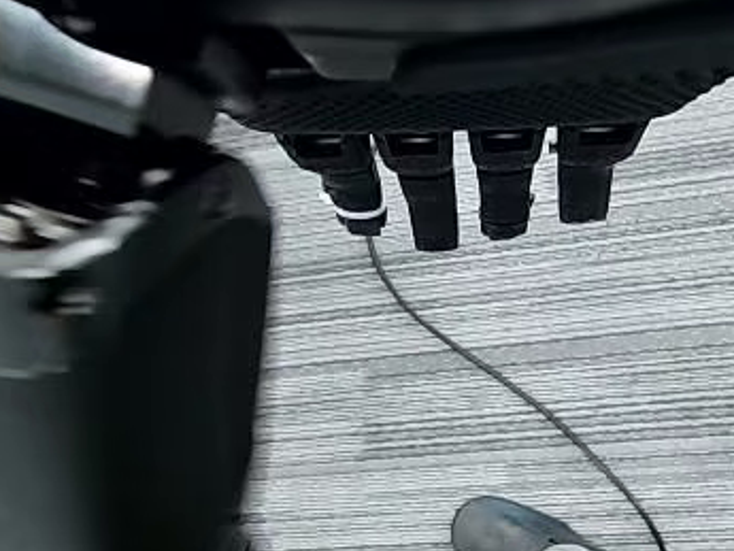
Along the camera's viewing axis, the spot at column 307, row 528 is 60.5 centimetres out.
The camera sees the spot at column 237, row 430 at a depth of 10.1 centimetres.
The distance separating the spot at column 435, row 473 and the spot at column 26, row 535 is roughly 52.1 centimetres.
